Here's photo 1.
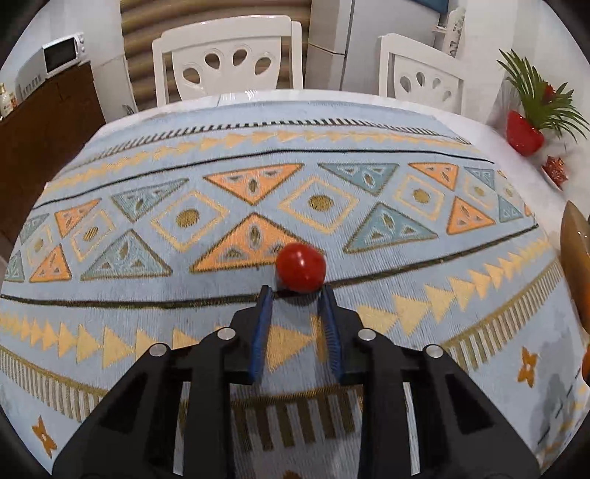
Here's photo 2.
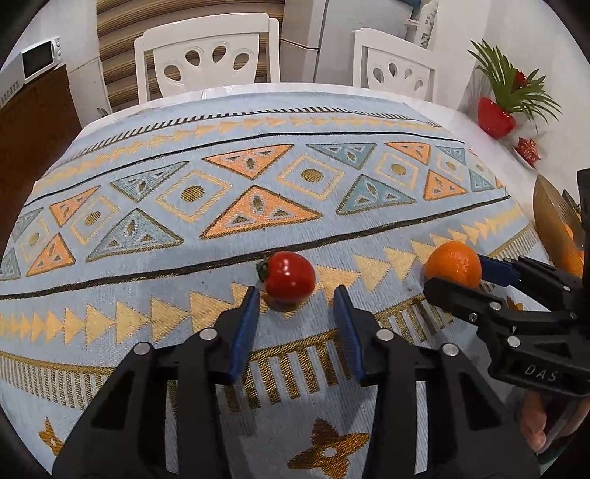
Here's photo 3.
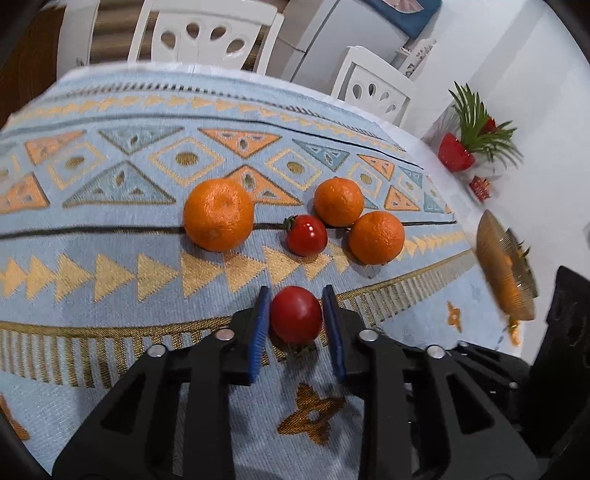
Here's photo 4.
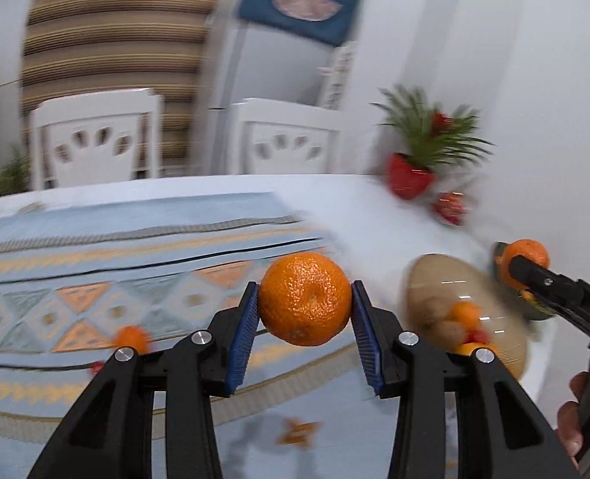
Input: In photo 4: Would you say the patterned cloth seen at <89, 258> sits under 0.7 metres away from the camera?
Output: Yes.
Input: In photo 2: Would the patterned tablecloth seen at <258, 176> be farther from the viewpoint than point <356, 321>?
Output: Yes.
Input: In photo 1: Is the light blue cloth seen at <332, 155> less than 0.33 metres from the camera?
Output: Yes.
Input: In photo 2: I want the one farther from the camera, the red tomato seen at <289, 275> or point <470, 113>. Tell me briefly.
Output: The more distant is point <470, 113>.
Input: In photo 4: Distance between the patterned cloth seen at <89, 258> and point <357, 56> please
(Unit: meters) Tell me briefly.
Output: Estimated: 0.949 metres.
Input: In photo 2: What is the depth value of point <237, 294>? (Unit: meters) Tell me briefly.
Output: It's about 0.126 metres away.
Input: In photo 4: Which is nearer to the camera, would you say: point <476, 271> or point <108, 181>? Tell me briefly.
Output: Point <476, 271>.
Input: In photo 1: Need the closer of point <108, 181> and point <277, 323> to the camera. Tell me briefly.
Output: Looks like point <277, 323>.
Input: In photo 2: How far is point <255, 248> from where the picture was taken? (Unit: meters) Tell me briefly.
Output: 0.145 metres, roughly.
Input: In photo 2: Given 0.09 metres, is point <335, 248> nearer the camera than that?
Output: No.
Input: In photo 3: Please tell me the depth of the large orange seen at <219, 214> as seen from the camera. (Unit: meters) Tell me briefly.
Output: Maybe 0.113 metres.
